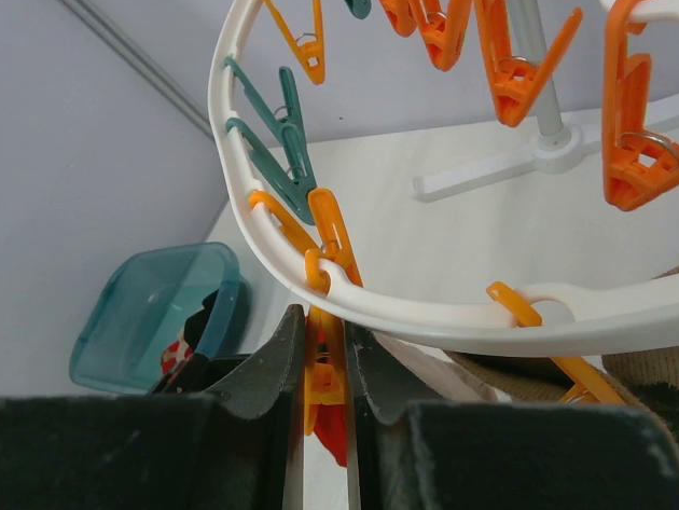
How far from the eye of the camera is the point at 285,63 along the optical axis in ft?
2.214

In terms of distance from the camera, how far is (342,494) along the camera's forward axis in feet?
1.448

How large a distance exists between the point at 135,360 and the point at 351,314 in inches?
31.28

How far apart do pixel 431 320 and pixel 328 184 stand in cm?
63.1

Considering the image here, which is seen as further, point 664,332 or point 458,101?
point 458,101

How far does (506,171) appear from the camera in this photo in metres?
0.526

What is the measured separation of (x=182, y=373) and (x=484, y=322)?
0.165 m

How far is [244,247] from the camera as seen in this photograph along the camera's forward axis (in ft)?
2.535

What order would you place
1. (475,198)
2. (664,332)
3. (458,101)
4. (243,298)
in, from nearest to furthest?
1. (664,332)
2. (475,198)
3. (458,101)
4. (243,298)

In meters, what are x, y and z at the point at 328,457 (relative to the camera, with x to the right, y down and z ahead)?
(-0.013, 0.228, 0.472)

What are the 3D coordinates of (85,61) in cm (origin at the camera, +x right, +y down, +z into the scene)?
(-45.5, -34.6, 75.0)

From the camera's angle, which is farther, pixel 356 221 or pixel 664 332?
pixel 356 221

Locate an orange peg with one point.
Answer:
[324,372]

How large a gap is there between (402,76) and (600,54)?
248 mm

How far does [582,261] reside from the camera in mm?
430

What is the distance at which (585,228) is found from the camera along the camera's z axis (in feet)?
1.461

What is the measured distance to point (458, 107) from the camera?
2.019ft

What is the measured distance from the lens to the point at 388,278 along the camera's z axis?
21.84 inches
